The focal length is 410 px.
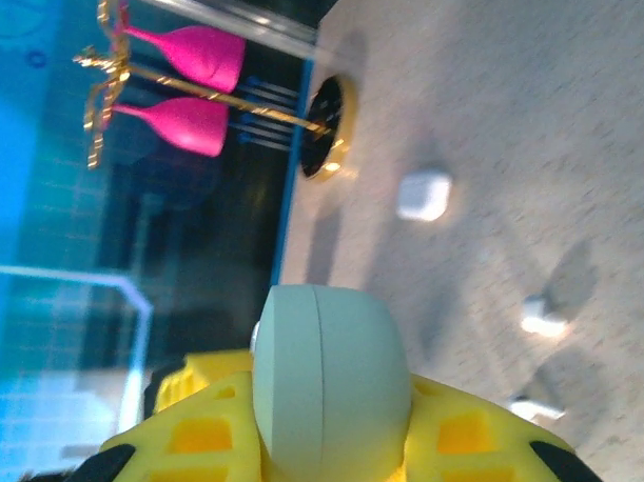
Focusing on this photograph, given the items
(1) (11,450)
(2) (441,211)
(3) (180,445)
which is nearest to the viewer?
(3) (180,445)

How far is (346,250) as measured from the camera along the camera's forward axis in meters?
0.514

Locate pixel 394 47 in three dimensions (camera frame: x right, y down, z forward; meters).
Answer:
(0.086, -0.228, 0.486)

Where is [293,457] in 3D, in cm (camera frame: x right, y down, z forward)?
(-0.4, 3.1, 5.9)

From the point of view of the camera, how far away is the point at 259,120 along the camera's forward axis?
78.8 centimetres

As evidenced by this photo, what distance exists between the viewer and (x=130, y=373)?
0.694m

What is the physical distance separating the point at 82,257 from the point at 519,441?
28.96 inches

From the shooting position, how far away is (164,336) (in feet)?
2.351

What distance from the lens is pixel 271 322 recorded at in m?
0.073

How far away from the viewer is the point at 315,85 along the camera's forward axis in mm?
723

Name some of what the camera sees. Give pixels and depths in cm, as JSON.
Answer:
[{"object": "mint case", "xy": [328, 399], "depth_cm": 6.4}]

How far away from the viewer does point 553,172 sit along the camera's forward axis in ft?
0.876

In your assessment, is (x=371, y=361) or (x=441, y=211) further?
(x=441, y=211)

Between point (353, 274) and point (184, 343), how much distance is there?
0.397 metres

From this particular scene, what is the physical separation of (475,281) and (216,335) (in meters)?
0.556

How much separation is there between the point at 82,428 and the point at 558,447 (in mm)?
788

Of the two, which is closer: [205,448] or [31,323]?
[205,448]

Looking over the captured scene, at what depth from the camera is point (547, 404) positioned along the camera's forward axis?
0.244 metres
